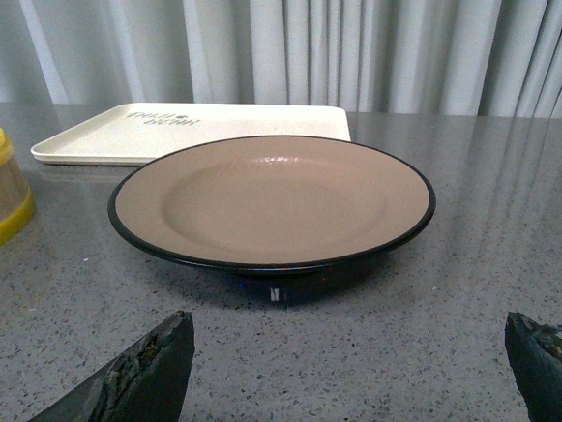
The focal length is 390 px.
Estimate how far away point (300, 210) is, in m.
0.311
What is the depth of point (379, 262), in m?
0.277
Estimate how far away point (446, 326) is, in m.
0.223
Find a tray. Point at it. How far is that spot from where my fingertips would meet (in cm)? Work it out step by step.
Where the fingertips would meet: pixel (340, 323), depth ≈ 10.0 cm
Tray: pixel (133, 133), depth ≈ 54.9 cm
Ahead = object depth - fingertip depth = 54.9 - 10.0 = 44.9 cm
Right of the fingertips ≈ -26.0 cm
Down from the fingertips ≈ -17.2 cm
Total distance = sqrt(ahead^2 + right^2 + down^2) = sqrt(44.9^2 + (-26.0)^2 + (-17.2)^2) = 54.7 cm
